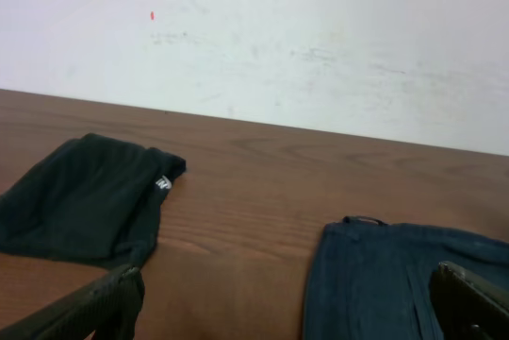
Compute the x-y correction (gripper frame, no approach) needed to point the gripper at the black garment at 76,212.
8.3 inches to the left, 3.8 inches down
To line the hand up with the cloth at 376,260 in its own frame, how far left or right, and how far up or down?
3.7 inches to the right, 6.0 inches down
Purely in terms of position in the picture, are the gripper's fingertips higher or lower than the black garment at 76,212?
lower
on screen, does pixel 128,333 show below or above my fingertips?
below
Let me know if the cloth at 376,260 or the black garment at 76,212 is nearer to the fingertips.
cloth
